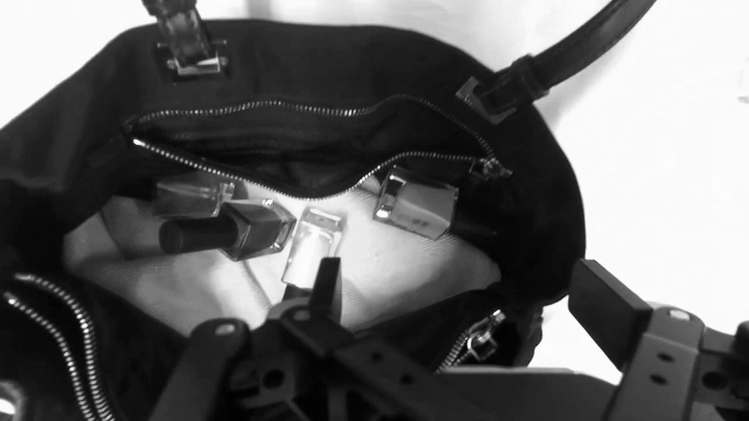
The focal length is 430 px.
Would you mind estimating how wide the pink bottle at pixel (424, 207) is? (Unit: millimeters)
45 millimetres wide.
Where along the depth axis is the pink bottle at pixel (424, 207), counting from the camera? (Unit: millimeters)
Approximately 246 millimetres.
